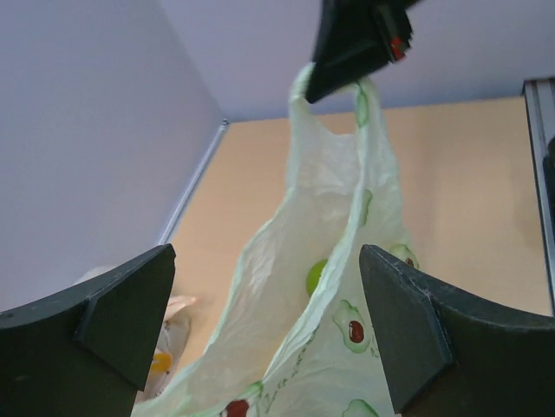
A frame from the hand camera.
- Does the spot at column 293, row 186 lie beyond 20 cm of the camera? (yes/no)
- yes
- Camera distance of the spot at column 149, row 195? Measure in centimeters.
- 75.9 cm
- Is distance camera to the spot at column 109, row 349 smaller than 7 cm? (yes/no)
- no
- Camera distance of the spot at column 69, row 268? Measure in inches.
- 23.7 in
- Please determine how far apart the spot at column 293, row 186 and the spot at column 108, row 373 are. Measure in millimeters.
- 295 mm
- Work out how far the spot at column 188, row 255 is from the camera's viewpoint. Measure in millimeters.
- 735 mm
